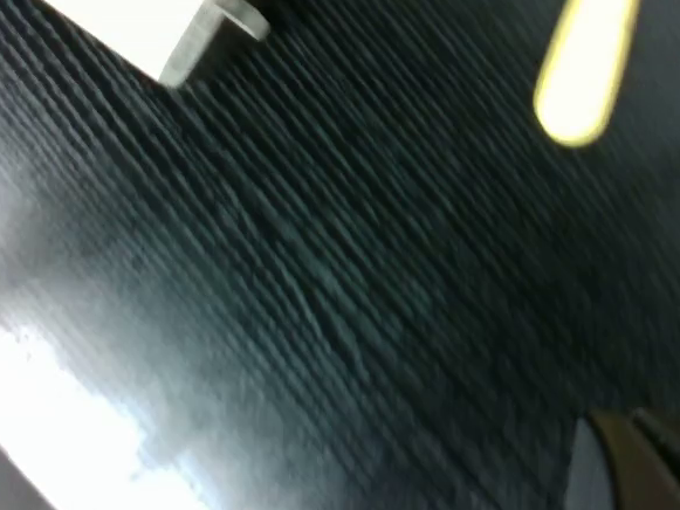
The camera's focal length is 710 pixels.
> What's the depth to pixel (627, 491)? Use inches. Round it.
Looks like 3 inches.
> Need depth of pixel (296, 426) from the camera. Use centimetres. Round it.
It's roughly 28 centimetres from the lens.
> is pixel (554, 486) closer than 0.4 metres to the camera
Yes.
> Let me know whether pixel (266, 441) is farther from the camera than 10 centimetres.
Yes.
